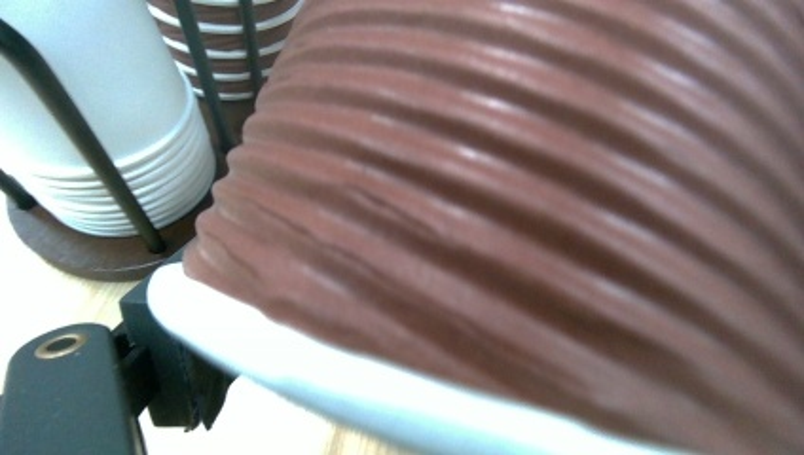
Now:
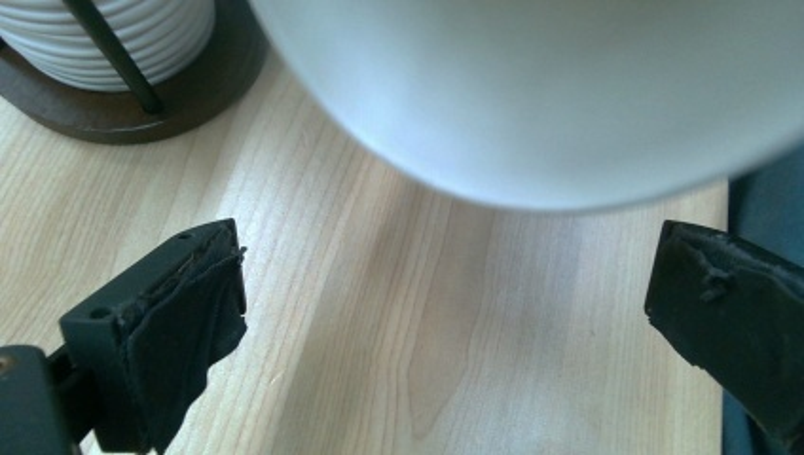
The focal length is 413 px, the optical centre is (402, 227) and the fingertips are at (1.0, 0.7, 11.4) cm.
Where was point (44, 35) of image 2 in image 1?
[76, 197]
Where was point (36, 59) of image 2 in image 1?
[64, 215]
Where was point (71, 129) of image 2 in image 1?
[82, 271]
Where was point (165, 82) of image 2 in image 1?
[168, 226]
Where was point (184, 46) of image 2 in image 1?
[187, 196]
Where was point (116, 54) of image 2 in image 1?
[132, 207]
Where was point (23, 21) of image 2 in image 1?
[63, 189]
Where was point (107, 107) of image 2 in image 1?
[116, 250]
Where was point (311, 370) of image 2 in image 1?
out of view
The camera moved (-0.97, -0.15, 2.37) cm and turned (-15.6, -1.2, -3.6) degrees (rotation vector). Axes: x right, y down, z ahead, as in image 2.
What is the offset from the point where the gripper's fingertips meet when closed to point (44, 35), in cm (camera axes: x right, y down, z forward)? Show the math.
In image 1: (76, 197)
Lens distortion: small
Corrected for the turn = (76, 197) rotated by (15.6, 1.2, 3.6) degrees = (75, 58)
Shift in x = 75 − 44 = 31 px
Pixels from centre = 75 − 402 = -327 px
Depth = (focal length × move right − pixels from centre × move ahead) ÷ shift = (413 × (-0.97) − (-327) × 2.37) ÷ 31 = (-400.61 − (-774.99)) ÷ 31 = 374.38 ÷ 31 = 12.1 cm
Right of the camera = (x − centre x) × depth ÷ focal length = (44 − 402) × 12.1 ÷ 413 = -10.5 cm
Down from the camera = (y − centre y) × depth ÷ focal length = (35 − 227) × 12.1 ÷ 413 = -5.6 cm
Offset = (right, down, depth) − fingertips = (-10.5, -5.6, 12.1) − (1.0, 0.7, 11.4) = (-11.5, -6.3, 0.7) cm
If I closed now, would that point be between the fingertips? no
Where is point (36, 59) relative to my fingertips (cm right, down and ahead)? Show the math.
In image 1: (64, 215)
Lens distortion: small, but the point shifts too little to triangulate reliably
Estimated depth ≈ 14.5 cm
Right of the camera = (x − centre x) × depth ÷ focal length = (36 − 402) × 14.5 ÷ 413 = -12.8 cm
Down from the camera = (y − centre y) × depth ÷ focal length = (59 − 227) × 14.5 ÷ 413 = -5.9 cm
Offset = (right, down, depth) − fingertips = (-12.8, -5.9, 14.5) − (1.0, 0.7, 11.4) = (-13.8, -6.6, 3.1) cm
If I closed now, would that point be between the fingertips? no
